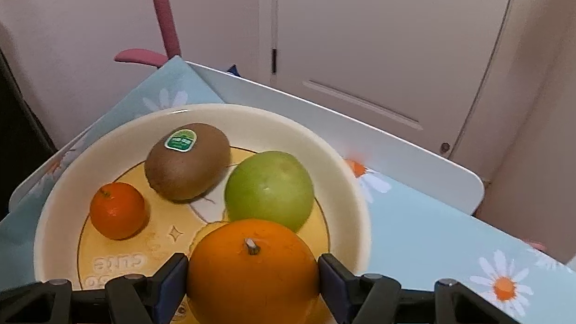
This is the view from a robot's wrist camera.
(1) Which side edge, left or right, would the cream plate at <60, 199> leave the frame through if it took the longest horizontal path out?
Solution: Right
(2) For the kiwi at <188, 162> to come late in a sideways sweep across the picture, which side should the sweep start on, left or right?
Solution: Right
